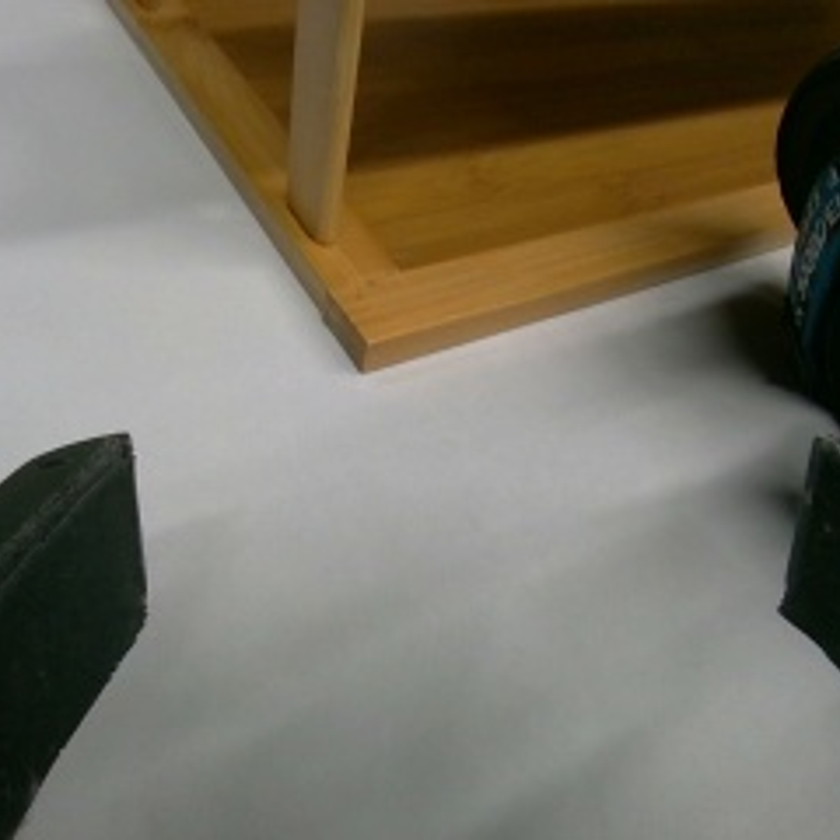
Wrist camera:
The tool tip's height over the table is 4.1 centimeters.
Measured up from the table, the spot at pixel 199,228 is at 0.0 centimeters.
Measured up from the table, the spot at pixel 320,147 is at 3.1 centimeters.
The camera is 12.8 centimeters above the table.
